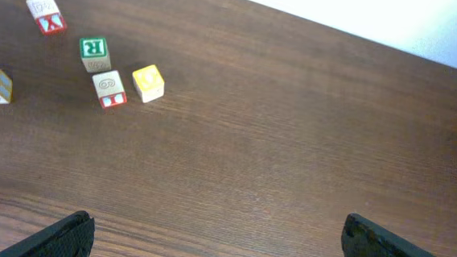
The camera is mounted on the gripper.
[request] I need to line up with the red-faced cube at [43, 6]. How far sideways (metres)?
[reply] 0.222 m to the left.
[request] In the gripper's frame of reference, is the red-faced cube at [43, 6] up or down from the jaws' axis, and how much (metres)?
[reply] 0.078 m up.
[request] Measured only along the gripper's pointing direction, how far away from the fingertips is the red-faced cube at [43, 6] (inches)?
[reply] 11.4 in.
